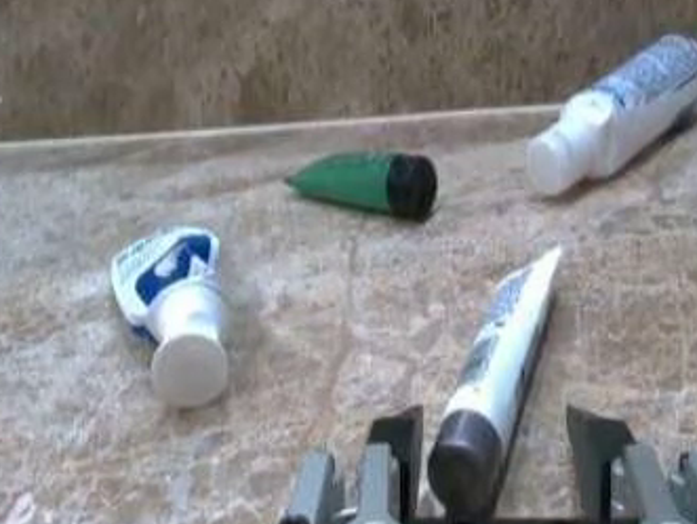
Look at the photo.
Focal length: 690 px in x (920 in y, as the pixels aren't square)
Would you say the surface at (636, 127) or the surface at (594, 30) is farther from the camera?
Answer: The surface at (594, 30).
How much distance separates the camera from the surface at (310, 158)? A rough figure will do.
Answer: ~480 mm.
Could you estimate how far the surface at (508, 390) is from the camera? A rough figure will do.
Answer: ~229 mm.
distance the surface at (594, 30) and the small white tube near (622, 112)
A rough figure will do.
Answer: ~96 mm.
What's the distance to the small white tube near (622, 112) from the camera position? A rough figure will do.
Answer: ~354 mm.
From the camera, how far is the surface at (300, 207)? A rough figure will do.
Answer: ~420 mm.
